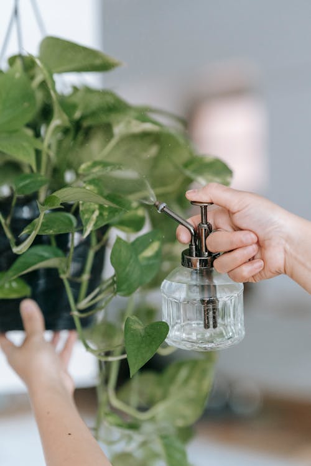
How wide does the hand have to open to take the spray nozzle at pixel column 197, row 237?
It's about 3.6 cm across.
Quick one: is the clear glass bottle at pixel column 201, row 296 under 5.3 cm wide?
No.
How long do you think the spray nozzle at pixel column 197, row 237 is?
That's around 7.2 cm.
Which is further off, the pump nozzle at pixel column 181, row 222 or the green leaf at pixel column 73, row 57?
It would be the green leaf.
